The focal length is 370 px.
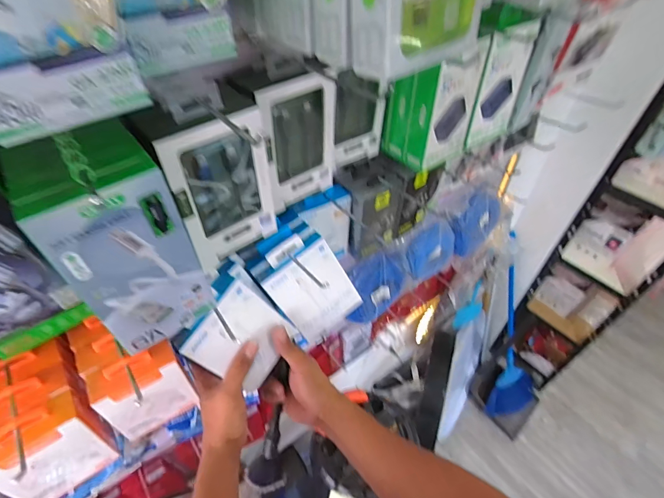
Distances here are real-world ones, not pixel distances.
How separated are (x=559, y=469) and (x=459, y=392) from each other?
0.48 m

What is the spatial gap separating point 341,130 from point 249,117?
0.609 feet

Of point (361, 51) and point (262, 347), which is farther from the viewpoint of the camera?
point (262, 347)

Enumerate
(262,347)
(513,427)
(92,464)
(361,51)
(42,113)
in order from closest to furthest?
(42,113)
(361,51)
(92,464)
(262,347)
(513,427)

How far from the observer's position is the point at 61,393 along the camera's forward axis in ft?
1.18

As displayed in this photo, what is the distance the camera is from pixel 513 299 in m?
1.61

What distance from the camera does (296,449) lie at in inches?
50.36

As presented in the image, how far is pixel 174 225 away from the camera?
0.31m

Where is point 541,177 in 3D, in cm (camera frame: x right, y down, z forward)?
(67.0, -22.7, 119.8)

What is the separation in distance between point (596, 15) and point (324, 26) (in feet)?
1.91

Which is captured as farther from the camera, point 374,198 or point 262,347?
point 374,198

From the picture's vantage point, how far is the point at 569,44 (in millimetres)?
635

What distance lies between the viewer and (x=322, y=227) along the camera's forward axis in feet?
1.92

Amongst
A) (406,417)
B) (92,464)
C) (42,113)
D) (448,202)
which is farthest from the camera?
(406,417)

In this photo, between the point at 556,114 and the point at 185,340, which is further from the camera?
the point at 556,114

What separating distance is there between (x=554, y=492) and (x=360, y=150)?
176.5 centimetres

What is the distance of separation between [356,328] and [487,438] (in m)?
1.18

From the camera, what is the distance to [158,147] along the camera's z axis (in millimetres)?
305

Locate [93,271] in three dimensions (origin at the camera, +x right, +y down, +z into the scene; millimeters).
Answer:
(-178, 17, 279)

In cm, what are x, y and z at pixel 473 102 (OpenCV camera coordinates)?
(19.6, -20.4, 52.1)

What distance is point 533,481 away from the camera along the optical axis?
159.3cm

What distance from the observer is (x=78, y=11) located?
0.18 m

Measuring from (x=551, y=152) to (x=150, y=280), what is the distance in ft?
3.88
